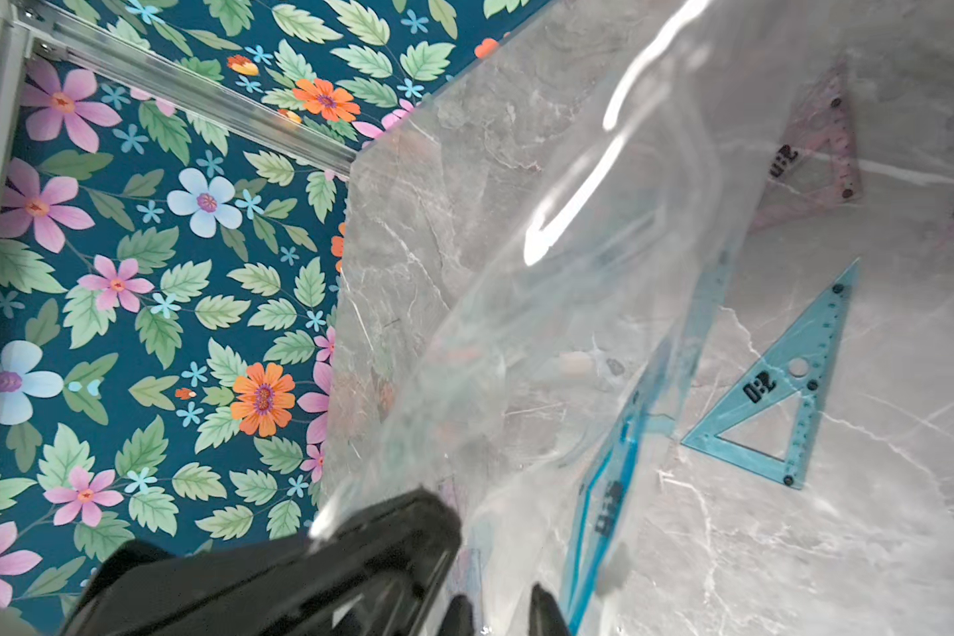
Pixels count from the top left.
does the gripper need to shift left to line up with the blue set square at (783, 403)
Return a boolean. False
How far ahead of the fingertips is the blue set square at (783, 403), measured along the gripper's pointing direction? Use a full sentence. The remaining forward travel before the fingers are even with the blue set square at (783, 403) is 149 mm.
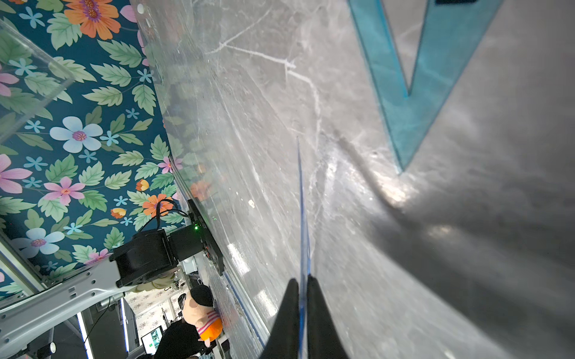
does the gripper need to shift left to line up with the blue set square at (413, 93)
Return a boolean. False
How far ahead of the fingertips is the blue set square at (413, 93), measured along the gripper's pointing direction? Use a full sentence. The remaining forward travel before the fingers are even with the blue set square at (413, 93) is 13 mm.
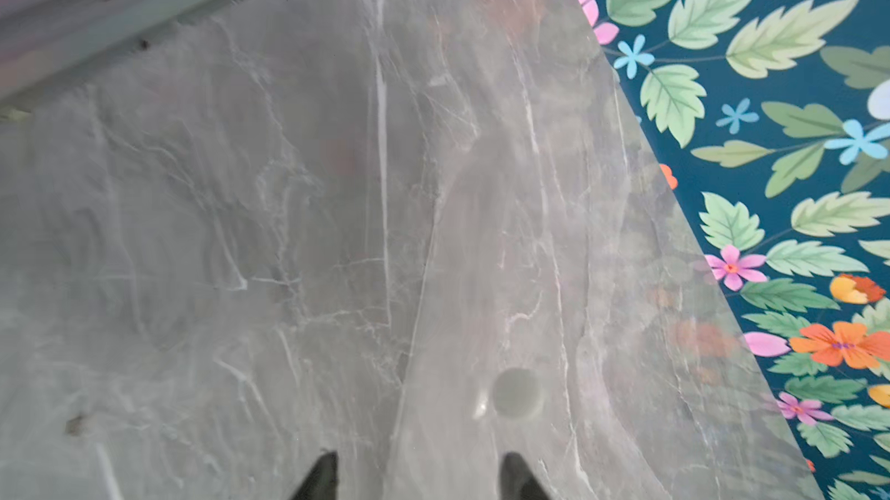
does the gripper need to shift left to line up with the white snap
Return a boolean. False
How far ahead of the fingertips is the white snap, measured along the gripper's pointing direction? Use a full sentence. The remaining forward travel before the fingers are even with the white snap is 109 mm.
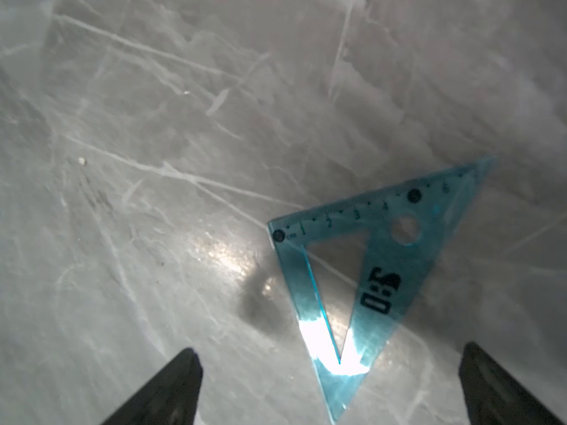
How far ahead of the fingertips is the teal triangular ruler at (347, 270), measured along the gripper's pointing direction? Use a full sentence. The remaining forward travel before the fingers are even with the teal triangular ruler at (347, 270) is 19 mm.
